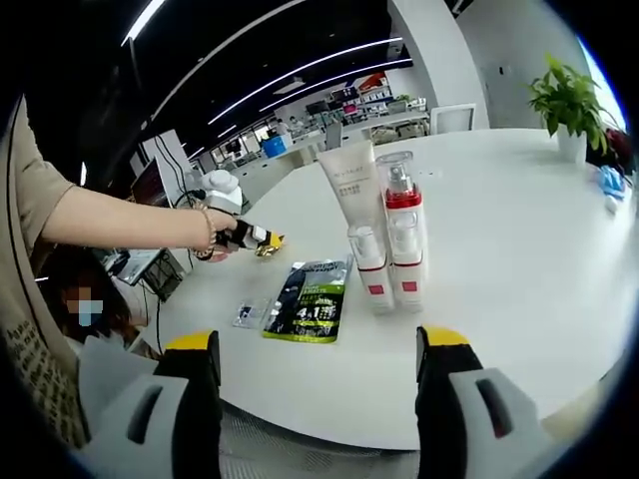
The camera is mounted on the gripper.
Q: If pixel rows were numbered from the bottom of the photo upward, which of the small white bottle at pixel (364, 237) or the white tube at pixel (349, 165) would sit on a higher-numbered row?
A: The white tube
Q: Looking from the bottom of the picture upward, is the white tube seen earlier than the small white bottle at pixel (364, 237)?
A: No
